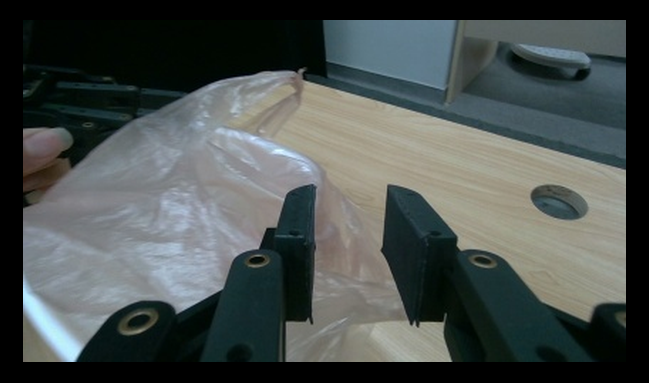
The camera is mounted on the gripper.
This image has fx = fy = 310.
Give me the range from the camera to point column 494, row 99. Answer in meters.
1.49 m
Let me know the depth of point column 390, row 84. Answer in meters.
1.63 m
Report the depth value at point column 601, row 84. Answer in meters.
1.45 m
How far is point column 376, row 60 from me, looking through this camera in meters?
1.62 m
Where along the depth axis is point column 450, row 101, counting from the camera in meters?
1.51 m
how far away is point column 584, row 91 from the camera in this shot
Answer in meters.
1.43 m
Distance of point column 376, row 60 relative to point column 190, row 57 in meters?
0.91 m
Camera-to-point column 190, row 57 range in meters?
1.36 m
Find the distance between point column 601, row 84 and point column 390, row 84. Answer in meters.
0.97 m
